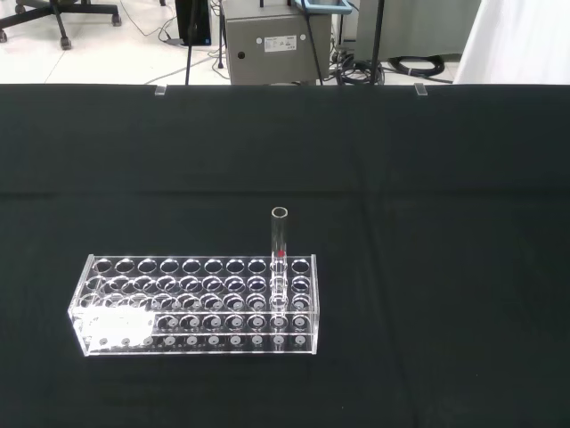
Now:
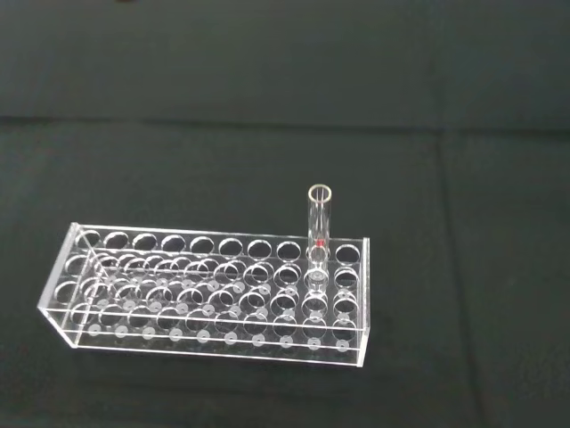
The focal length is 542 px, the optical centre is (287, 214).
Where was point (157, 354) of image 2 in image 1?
[155, 356]
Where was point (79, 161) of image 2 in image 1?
[81, 222]
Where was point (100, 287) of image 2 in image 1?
[107, 301]
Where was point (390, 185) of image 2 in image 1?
[329, 230]
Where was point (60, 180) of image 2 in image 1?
[66, 236]
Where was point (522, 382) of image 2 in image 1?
[433, 356]
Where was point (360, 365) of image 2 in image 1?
[314, 352]
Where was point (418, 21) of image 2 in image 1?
[342, 120]
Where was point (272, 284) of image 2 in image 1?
[245, 291]
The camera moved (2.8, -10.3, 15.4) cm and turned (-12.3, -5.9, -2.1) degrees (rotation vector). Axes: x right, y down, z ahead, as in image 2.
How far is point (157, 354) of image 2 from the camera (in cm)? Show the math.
In image 1: (155, 356)
Lens distortion: small
Corrected for the turn = (155, 356) rotated by (12.3, 5.9, 2.1) degrees = (213, 231)
Disparity in y = 231 − 354 = -123 px
Pixels from centre = 231 − 214 = 17 px
Depth = (focal length × move down − pixels from centre × move ahead) / disparity = (542 × (-10.3) − 17 × 15.4) / (-123) = (-5582.6 − 261.8) / (-123) = -5844.4 / (-123) = 47.5 cm
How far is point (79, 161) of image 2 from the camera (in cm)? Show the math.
In image 1: (81, 222)
Lens distortion: small
Corrected for the turn = (81, 222) rotated by (12.3, 5.9, 2.1) degrees = (141, 99)
Disparity in x = 141 − 79 = 62 px
Pixels from centre = 141 − 287 = -146 px
Depth = (focal length × move right − pixels from centre × move ahead) / disparity = (542 × 2.8 − (-146) × 15.4) / 62 = (1517.6 − (-2248.4)) / 62 = 3766 / 62 = 60.7 cm
